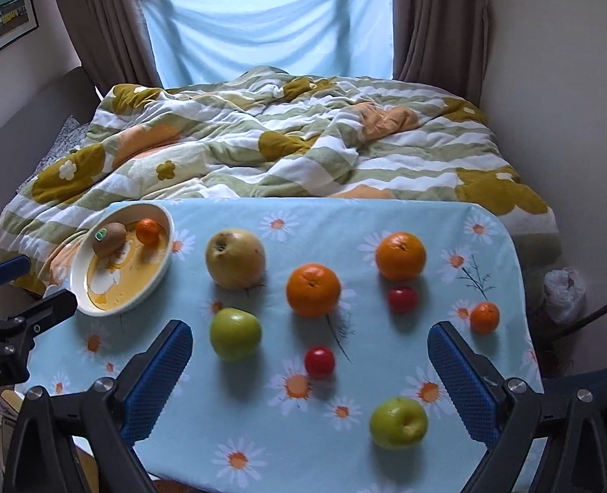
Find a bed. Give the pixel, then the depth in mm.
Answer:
(287,150), 752 mm

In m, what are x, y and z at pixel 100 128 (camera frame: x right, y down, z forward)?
(-0.840, -0.485, 0.885)

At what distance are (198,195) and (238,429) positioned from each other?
0.556 m

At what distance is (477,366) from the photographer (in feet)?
0.247

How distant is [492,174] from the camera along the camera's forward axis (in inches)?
21.86

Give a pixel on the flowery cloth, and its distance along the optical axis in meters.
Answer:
(270, 419), 0.242 meters

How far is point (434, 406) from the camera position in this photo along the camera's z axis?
0.231 m

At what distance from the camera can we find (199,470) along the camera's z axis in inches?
8.13

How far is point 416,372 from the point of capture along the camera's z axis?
0.256 m

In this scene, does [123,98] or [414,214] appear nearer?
[414,214]

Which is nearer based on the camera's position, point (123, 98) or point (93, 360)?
point (93, 360)

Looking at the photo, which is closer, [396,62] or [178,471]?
[178,471]

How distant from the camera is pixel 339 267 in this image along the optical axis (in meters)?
0.342

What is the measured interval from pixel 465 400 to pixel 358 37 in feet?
5.123

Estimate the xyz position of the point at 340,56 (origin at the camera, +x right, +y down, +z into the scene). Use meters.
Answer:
(0.192, -0.986, 1.241)

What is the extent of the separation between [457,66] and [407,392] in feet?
4.688

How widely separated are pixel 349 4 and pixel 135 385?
1563 millimetres

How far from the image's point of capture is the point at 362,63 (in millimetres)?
1259

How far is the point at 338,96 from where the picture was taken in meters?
0.969
